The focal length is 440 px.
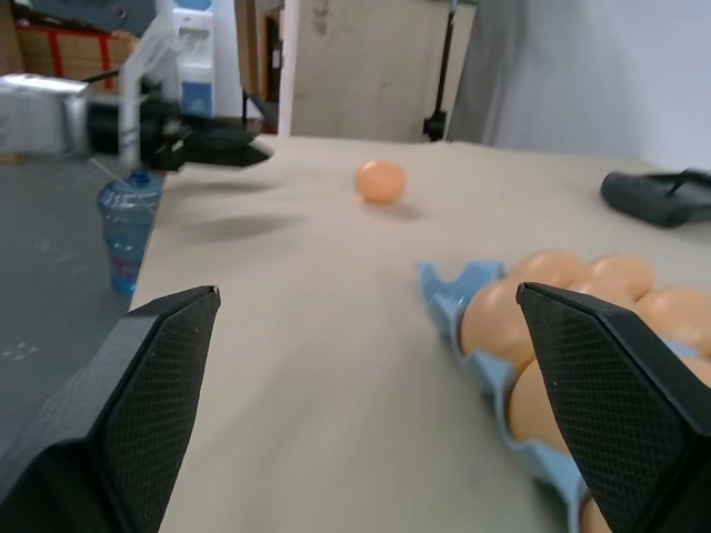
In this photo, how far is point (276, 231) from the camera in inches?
13.72

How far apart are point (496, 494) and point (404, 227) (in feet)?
0.83

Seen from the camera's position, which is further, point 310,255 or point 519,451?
point 310,255

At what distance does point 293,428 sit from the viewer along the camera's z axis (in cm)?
18.4

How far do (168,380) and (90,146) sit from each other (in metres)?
0.32

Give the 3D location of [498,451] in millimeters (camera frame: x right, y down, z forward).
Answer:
(63, 80, 184)

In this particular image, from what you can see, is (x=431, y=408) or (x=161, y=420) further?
(x=431, y=408)

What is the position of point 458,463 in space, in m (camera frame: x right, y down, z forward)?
(0.045, 0.081, 0.177)

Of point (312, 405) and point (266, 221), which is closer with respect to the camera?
point (312, 405)

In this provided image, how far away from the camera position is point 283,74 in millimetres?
1100

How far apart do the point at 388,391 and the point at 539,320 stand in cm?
12.7

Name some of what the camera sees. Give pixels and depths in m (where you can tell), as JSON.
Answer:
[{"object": "water bottle", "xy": [122, 223]}, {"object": "egg", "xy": [382, 179], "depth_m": 0.414}, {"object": "carton", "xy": [450, 283], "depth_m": 0.264}]

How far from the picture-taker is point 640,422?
0.208 feet

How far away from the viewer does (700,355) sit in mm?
209

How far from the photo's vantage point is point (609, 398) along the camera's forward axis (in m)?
0.07

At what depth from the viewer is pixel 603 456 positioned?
71 mm

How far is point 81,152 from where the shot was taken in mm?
329

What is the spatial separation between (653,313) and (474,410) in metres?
0.11
